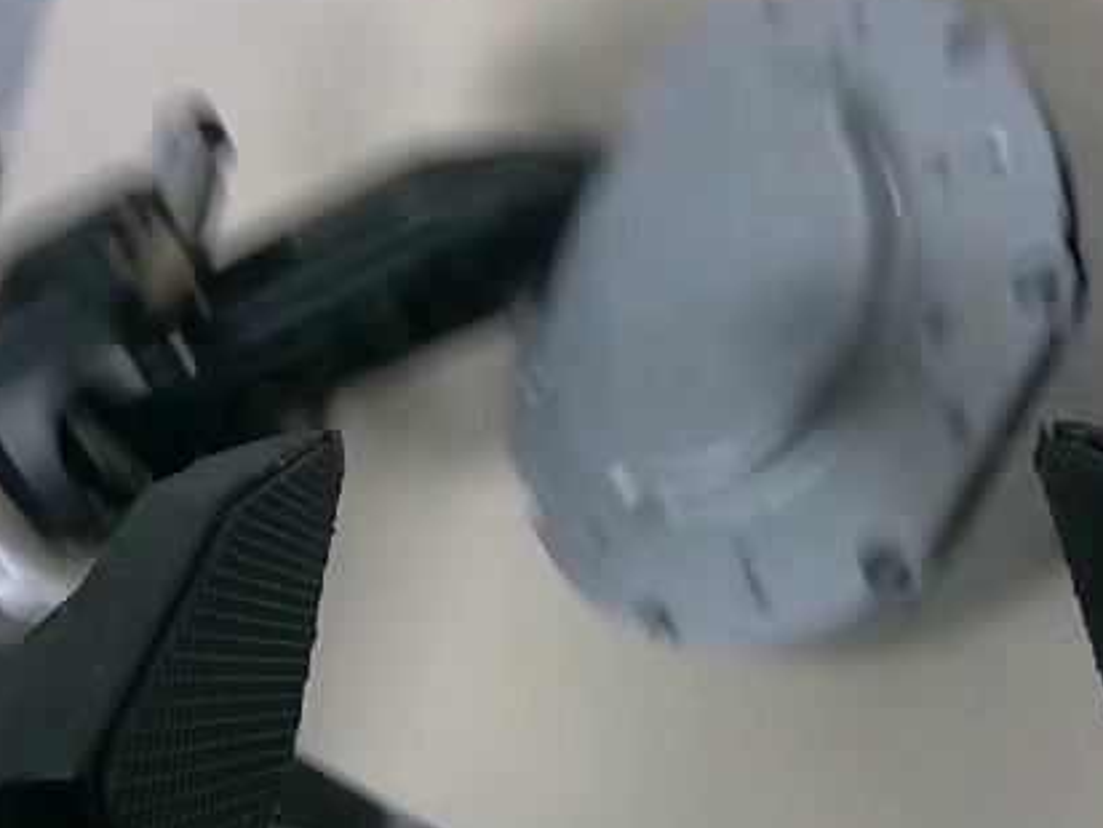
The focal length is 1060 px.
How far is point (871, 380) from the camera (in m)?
0.12
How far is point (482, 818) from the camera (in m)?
0.21
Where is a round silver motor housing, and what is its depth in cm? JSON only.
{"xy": [813, 305], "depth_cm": 13.1}
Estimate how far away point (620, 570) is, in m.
0.15
